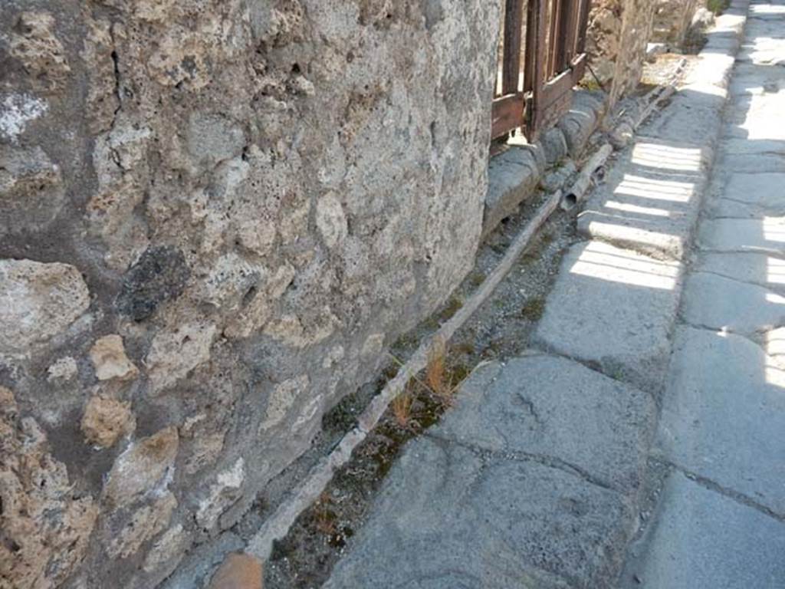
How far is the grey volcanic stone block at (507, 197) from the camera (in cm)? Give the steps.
Edges: (537, 148), (483, 239)
Actual span ≈ 47.5 cm
Span in the image = √((537 − 483)² + (239 − 148)²) = 106 px
Focal length ≈ 650 px
Depth = focal length × actual span ÷ span in the image = 650 × 47.5 ÷ 106 = 291.3 cm
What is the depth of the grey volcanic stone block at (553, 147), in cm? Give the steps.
Edges: (549, 129), (559, 162)
Actual span ≈ 18.7 cm
Span in the image = √((559 − 549)² + (162 − 129)²) = 34 px
Depth = focal length × actual span ÷ span in the image = 650 × 18.7 ÷ 34 = 357.5 cm
